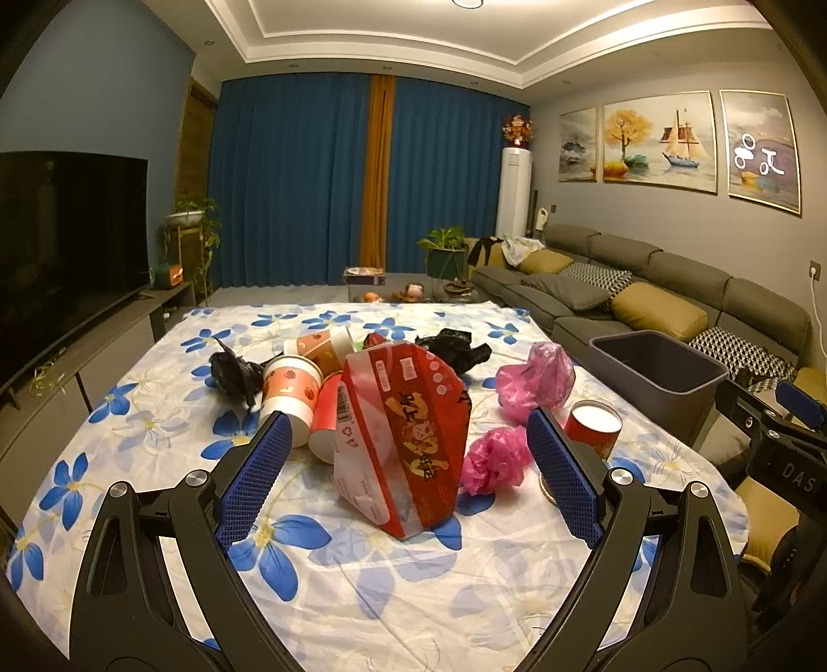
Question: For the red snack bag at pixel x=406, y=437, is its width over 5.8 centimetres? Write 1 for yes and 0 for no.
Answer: 1

